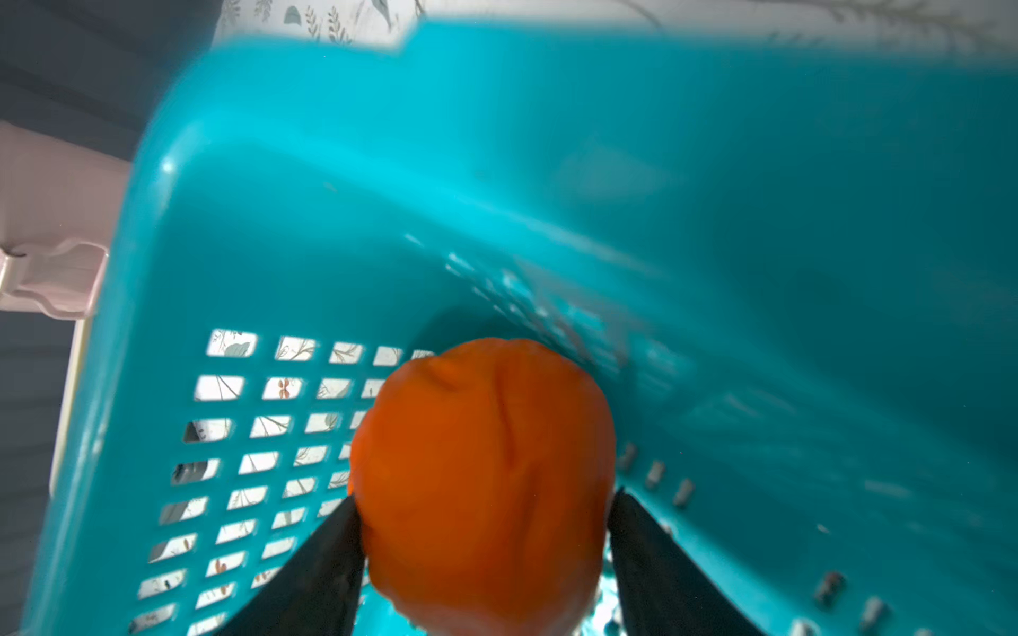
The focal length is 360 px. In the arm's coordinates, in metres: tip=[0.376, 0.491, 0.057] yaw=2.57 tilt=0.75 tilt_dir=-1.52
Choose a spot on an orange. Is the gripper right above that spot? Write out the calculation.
Orange: pixel (484, 441)
Going straight down, the gripper lands at: (495, 515)
Error right in the image ≈ 0.008 m (measured in the arm's xy plane; from this camera angle, the point appears left of the landing spot)
Error up in the image ≈ 0.022 m
Image right, in the arm's axes = (cos(yaw), sin(yaw)) = (cos(2.57), sin(2.57)) = (-0.841, 0.541)
Image up, in the arm's axes = (-sin(yaw), cos(yaw)) = (-0.541, -0.841)
Move = error right · image right + error up · image up = 0.008 · (-0.841, 0.541) + 0.022 · (-0.541, -0.841) = (-0.019, -0.014) m
Target = tip + move = (0.376, 0.491) + (-0.019, -0.014) = (0.357, 0.477) m
Length of the move = √((-0.019)² + (-0.014)²) = 0.024 m
Lined up (within 0.02 m)? 0.024 ≥ 0.02, so no
